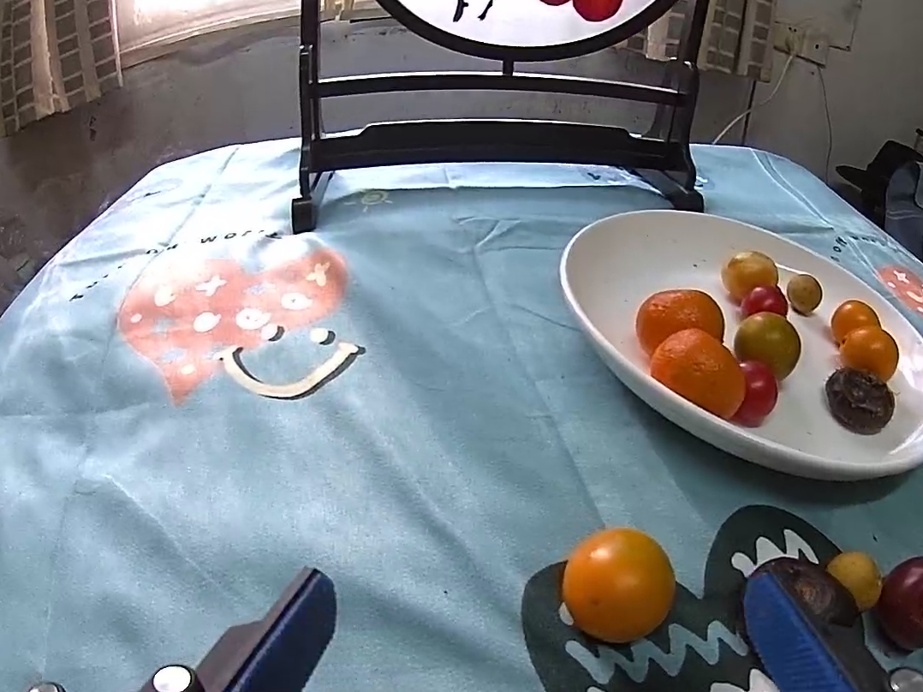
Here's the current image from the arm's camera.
Checking the dark red plum seen at x=920, y=602 against the white oval plate seen at x=616, y=249, the farther from the camera turns out to be the white oval plate.
Width-wise, the orange tomato seen at x=618, y=585 comes in at 3.8 cm.
The z-distance from the camera to the small yellow fruit seen at x=856, y=579 is 17.7 cm.
